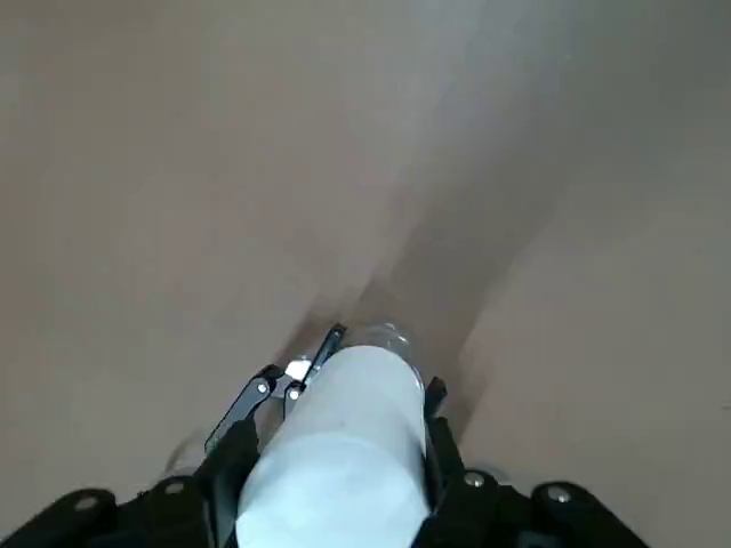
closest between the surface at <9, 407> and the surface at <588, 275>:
the surface at <588, 275>
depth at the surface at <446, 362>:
30.0 cm
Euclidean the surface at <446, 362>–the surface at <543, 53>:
20.7 cm
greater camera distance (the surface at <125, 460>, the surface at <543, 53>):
the surface at <125, 460>
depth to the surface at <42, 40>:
30.7 cm
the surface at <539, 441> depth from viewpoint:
29.8 cm
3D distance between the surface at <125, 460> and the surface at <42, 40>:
31.0 cm
